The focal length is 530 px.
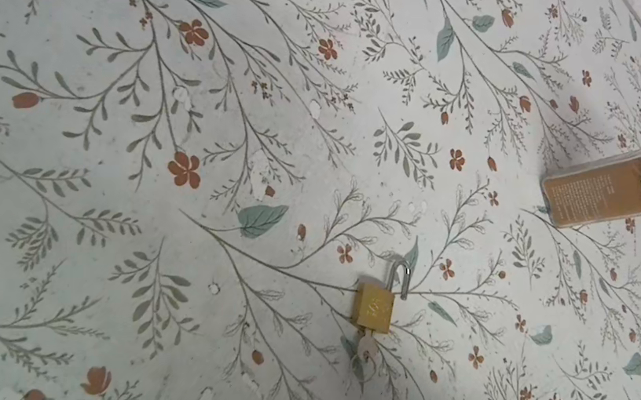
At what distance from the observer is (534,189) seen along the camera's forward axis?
438 mm

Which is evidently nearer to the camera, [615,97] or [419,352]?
[419,352]

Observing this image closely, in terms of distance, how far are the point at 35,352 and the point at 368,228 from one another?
0.192 metres

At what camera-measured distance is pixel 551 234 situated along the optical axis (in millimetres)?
441

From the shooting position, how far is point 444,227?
0.380m

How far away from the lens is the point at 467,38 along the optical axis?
1.390 ft

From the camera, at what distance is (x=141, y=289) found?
0.272 m

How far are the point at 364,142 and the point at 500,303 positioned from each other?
0.526 feet

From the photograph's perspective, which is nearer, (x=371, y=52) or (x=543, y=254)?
(x=371, y=52)

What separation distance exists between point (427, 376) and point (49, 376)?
222 millimetres

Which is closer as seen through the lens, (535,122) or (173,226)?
(173,226)

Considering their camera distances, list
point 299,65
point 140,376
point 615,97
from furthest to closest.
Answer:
point 615,97
point 299,65
point 140,376

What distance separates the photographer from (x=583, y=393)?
1.411 ft

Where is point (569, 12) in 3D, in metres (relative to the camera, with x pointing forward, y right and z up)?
(0.509, 0.251, 0.178)

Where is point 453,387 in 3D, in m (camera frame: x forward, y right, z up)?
(0.362, 0.092, -0.120)

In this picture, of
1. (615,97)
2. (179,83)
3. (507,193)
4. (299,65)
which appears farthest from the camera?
(615,97)

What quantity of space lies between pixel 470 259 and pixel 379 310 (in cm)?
10.0

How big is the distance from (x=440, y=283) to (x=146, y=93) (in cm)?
22.3

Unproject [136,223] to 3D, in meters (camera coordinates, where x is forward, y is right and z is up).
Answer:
(0.274, -0.092, -0.010)

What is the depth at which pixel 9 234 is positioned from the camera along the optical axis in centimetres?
24.7

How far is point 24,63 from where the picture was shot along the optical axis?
26.0 centimetres

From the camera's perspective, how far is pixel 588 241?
0.467m

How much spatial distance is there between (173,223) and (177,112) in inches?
2.24
